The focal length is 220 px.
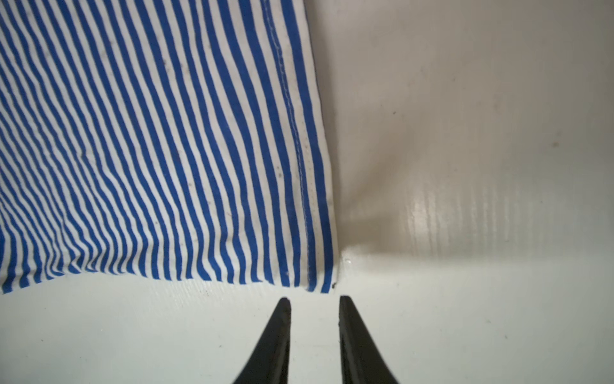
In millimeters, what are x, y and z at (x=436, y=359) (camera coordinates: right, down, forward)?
(70, 92, 122)

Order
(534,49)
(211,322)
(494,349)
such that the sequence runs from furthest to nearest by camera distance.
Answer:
(211,322), (494,349), (534,49)

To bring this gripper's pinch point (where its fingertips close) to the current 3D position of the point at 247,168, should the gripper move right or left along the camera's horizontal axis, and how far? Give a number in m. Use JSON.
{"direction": "left", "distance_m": 0.033}

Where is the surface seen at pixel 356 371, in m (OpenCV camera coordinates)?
(0.012, 0.049, 0.061)

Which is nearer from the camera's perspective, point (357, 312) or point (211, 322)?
point (357, 312)

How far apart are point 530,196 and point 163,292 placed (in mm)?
217

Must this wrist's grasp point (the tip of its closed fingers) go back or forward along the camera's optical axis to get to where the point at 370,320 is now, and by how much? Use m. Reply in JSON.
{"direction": "forward", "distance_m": 0.029}

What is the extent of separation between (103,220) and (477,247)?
0.728 feet

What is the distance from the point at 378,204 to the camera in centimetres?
10.4

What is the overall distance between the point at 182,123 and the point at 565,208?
0.589ft

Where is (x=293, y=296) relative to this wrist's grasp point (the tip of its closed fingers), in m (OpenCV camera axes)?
(-0.011, 0.011, 0.035)

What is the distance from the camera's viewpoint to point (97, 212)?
0.467 feet

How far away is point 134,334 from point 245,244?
0.141 metres

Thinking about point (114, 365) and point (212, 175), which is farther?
point (114, 365)

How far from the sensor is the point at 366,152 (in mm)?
99

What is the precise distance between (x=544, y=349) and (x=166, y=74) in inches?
9.04

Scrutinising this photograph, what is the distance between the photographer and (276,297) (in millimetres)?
132

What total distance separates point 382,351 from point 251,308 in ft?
0.275

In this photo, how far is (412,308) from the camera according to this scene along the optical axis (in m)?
0.116

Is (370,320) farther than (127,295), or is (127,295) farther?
(127,295)

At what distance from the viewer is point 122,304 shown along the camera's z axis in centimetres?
16.5

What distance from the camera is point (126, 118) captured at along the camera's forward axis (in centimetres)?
11.7

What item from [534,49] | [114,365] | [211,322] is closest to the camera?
[534,49]

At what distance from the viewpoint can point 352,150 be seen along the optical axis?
0.328ft

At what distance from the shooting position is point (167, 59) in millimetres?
105

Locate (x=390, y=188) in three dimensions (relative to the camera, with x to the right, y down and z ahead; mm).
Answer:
(36, 0, 101)

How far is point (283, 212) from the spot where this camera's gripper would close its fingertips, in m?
0.045
